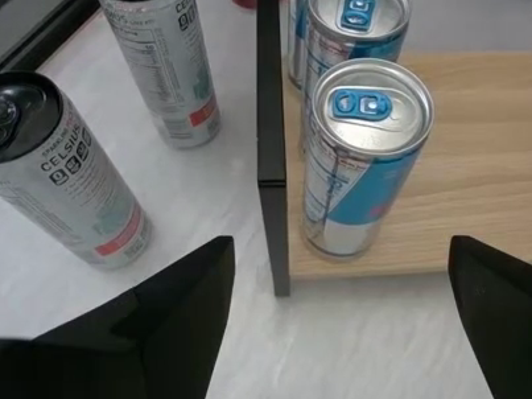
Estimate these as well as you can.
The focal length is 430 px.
Sideways, where's the blue-and-silver can near x=372, y=106 compared to the fingertips in cm?
2.1 centimeters to the right
Guess how far the blue-and-silver can near x=372, y=106 is from the lens. Measure in cm.
18.1 centimeters
Find the gripper-frame vertical offset from the pointing axis to the blue-and-silver can near x=372, y=106. Measure in cm.
2.2 centimeters up
